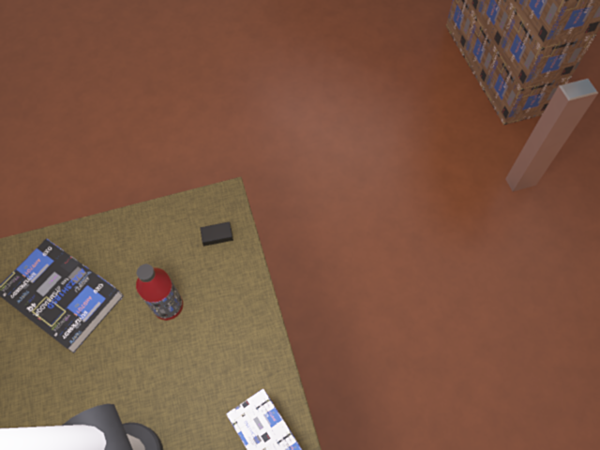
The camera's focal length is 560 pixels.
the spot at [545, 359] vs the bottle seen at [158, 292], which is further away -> spot at [545, 359]
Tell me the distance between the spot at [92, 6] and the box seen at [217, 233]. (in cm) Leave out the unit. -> 188.2
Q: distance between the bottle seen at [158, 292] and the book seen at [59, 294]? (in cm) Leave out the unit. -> 25.6
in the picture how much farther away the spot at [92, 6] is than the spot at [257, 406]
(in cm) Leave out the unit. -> 158.3
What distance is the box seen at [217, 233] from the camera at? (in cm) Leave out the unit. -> 119.5
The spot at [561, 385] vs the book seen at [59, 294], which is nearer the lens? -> book seen at [59, 294]
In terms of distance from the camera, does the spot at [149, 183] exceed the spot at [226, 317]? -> Yes
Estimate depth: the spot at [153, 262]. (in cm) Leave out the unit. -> 118.9
